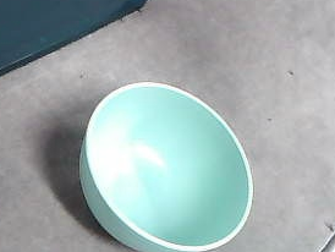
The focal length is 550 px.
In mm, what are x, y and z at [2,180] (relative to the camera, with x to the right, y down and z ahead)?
(-107, 35, 350)

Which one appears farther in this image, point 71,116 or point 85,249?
point 71,116

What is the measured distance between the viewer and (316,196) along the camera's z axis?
49.0cm

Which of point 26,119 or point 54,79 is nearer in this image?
point 26,119

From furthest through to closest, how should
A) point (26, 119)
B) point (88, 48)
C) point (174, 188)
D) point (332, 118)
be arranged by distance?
point (332, 118)
point (88, 48)
point (174, 188)
point (26, 119)

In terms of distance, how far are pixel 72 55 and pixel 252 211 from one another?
188 millimetres

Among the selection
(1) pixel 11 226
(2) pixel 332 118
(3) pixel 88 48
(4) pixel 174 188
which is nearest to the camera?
(1) pixel 11 226

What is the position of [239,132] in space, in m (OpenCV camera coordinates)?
(0.061, 0.006, 0.484)

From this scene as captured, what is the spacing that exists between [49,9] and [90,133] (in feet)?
0.469

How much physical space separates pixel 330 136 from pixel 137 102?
9.33 inches

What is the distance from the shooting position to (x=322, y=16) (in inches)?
25.25

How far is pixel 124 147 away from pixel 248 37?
0.207 metres

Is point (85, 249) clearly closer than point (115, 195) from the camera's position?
Yes

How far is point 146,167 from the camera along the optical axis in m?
0.416

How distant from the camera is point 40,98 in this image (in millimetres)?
398

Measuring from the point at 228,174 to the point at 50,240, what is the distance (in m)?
0.134

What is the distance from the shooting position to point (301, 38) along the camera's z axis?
1.968 feet

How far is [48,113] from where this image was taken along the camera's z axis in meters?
0.395

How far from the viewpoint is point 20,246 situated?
33.3cm

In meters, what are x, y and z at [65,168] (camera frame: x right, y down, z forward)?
(-0.071, 0.029, 0.380)

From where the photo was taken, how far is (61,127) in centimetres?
39.5

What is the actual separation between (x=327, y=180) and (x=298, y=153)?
3.5 centimetres

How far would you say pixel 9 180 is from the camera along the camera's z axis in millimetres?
353
